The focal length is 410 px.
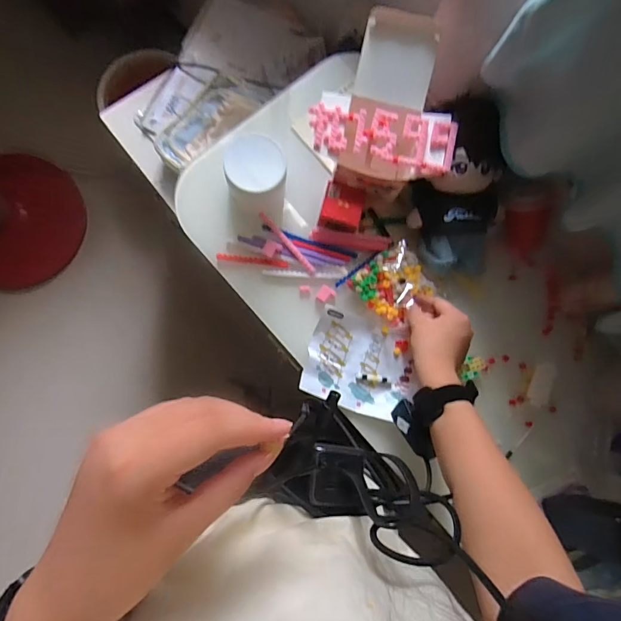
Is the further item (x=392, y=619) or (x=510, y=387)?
(x=510, y=387)

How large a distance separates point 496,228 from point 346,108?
259 mm

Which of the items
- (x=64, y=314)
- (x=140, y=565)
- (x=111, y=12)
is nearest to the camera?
(x=140, y=565)

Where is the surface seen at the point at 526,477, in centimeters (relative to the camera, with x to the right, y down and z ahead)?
(29.2, 22.5, 55.5)

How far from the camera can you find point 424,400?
0.453 meters

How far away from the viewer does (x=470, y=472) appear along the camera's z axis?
0.376 meters

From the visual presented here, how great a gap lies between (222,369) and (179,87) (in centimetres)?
94.1

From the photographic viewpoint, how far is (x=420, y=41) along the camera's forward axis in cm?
49.0

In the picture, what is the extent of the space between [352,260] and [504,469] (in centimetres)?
31.3

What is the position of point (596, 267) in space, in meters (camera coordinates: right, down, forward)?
(0.381, -0.057, 0.548)

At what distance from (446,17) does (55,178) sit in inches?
46.38

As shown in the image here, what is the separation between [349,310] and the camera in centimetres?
56.3

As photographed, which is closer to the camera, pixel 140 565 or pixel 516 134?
pixel 140 565

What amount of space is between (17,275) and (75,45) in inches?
28.88

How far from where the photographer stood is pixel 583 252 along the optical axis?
55.4 centimetres

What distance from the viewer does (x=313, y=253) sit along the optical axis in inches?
22.31

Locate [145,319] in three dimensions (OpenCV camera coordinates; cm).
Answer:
(-59.1, 3.3, 147.2)

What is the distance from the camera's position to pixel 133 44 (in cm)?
130.3

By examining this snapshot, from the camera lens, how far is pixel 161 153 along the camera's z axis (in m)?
0.700

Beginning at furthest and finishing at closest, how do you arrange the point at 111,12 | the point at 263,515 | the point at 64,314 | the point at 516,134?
the point at 64,314
the point at 111,12
the point at 516,134
the point at 263,515

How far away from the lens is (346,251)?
0.570 metres

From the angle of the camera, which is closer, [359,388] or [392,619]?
[392,619]

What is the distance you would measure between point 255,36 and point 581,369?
773 millimetres
